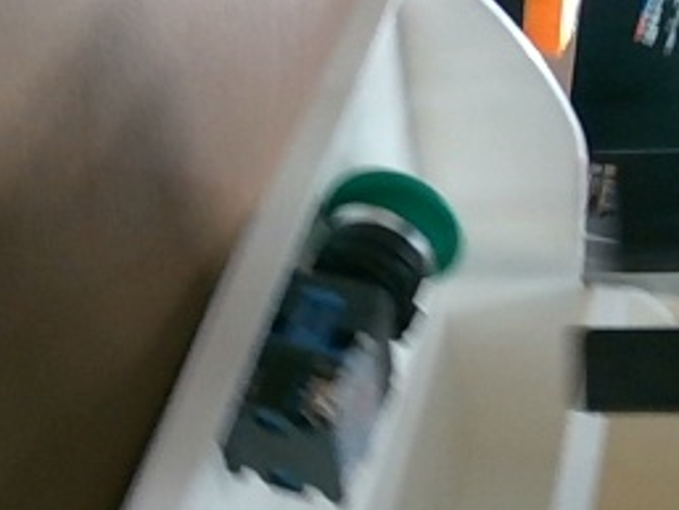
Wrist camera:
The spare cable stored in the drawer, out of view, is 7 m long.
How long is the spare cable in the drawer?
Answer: The spare cable is 7 m long.
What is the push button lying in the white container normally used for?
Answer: Switching equipment on or off
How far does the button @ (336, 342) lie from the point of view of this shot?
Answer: 26.4 centimetres.
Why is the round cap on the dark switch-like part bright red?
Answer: The round cap is actually green, not red.
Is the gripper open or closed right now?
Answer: I can't tell, because no gripper jaws can be clearly made out in this photo.
